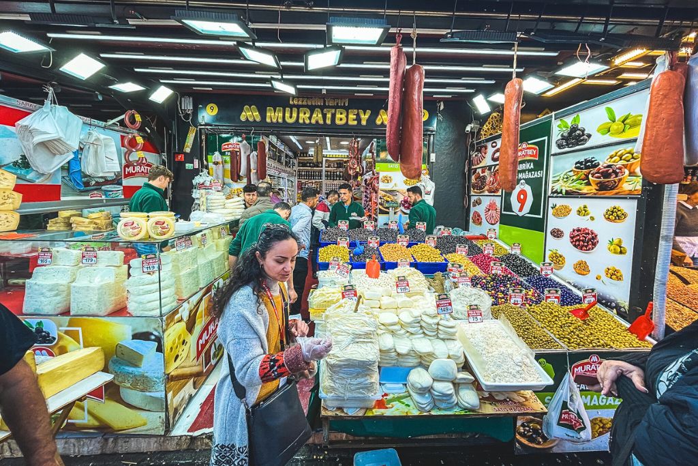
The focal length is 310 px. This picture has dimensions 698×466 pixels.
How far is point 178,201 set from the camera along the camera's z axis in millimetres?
7902

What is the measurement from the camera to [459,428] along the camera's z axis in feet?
7.45

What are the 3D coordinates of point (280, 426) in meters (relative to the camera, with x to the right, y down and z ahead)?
(-0.37, 1.04, 1.69)

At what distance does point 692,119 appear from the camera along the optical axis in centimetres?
238

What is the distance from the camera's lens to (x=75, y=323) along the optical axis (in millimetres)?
2584

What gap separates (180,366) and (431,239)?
3746 millimetres

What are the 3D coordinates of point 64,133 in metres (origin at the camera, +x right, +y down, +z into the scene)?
(-4.49, -1.57, 4.95)

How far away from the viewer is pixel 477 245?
539cm

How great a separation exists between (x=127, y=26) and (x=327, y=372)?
13.0 ft

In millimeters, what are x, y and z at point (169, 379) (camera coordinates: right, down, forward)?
(-1568, 1279, 2742)

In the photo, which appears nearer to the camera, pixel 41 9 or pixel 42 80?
pixel 41 9

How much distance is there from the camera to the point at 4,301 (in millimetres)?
2738

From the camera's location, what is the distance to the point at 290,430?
1739mm

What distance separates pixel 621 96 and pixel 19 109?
8150mm

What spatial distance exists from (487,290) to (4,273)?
4.72 metres

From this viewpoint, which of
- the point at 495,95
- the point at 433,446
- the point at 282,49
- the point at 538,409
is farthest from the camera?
the point at 495,95

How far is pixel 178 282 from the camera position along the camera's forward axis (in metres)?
2.95

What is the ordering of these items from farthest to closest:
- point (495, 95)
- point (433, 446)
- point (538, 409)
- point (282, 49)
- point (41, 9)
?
point (495, 95), point (282, 49), point (41, 9), point (433, 446), point (538, 409)

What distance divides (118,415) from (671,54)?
17.5ft

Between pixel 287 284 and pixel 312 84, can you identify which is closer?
pixel 287 284

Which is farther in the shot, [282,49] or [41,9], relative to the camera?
[282,49]

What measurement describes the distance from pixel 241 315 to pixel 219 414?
60 centimetres

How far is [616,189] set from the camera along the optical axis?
3562 millimetres
